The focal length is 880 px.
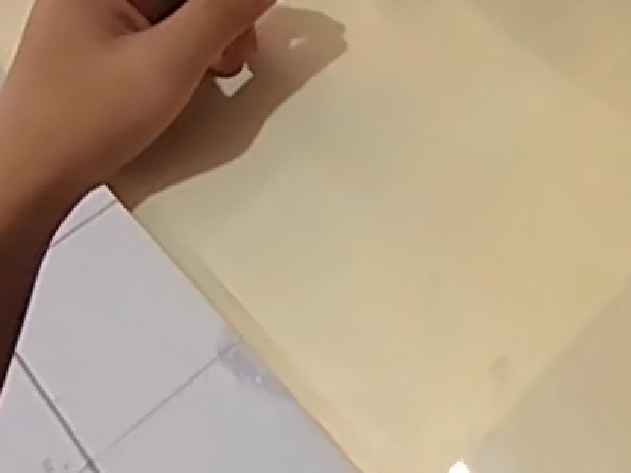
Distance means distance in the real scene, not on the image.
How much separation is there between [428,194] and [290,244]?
2.13 inches

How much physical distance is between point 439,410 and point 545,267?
2.45 inches

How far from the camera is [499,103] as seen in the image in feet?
1.139

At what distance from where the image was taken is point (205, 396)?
1290 mm

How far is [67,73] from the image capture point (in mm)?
322

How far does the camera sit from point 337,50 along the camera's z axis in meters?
0.378

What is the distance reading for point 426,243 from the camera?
32.4cm

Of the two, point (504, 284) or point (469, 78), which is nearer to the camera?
point (504, 284)

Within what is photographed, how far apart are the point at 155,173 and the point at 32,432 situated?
97.6 centimetres

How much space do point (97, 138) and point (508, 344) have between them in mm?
157

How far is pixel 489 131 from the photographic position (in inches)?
13.47

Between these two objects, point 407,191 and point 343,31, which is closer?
point 407,191

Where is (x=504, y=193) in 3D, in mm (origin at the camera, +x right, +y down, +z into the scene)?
(71, -16, 328)

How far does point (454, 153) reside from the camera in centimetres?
34.1

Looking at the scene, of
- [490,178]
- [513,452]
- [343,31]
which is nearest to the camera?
[513,452]

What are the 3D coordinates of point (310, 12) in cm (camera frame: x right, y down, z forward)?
(-0.3, -9.9, 38.6)

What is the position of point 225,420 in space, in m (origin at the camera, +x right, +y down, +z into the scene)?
(-0.112, 0.241, 1.272)

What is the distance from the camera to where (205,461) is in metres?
1.255

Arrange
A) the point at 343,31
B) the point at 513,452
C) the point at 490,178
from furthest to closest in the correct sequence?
the point at 343,31, the point at 490,178, the point at 513,452

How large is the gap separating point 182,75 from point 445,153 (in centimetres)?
10.2

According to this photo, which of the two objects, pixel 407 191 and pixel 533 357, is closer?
pixel 533 357

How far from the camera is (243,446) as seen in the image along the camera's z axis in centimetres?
125.4

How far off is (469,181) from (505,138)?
0.080 feet
